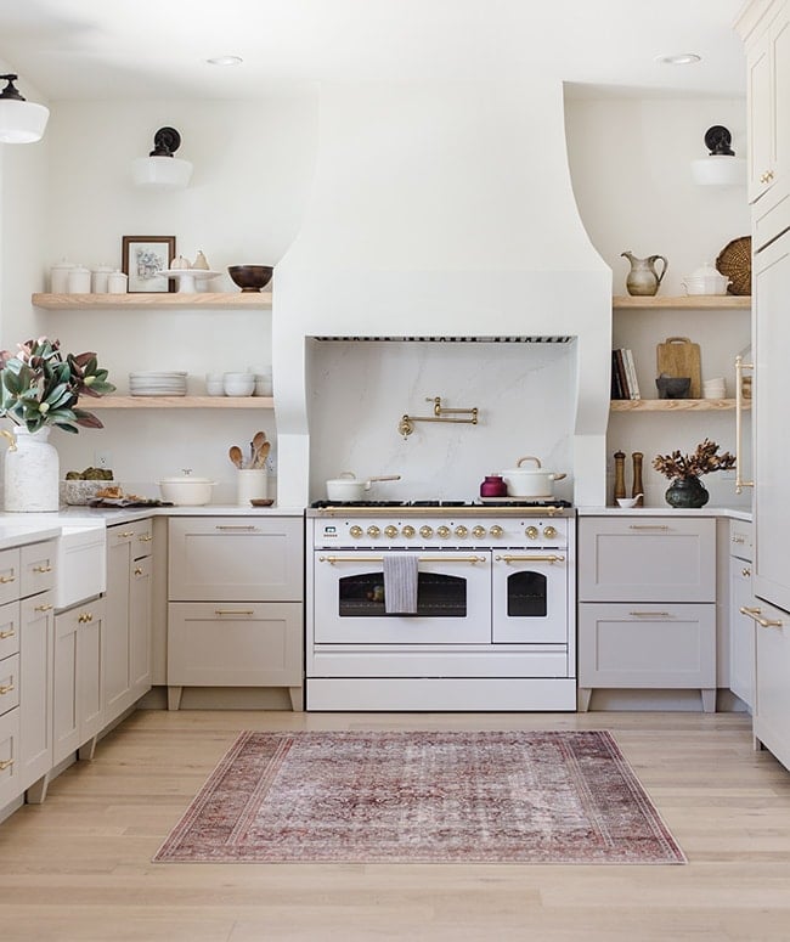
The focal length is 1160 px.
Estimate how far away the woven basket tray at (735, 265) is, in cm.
534.4
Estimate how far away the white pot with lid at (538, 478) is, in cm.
514.5
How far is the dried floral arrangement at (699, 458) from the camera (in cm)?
500.8
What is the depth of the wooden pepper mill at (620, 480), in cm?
532.8
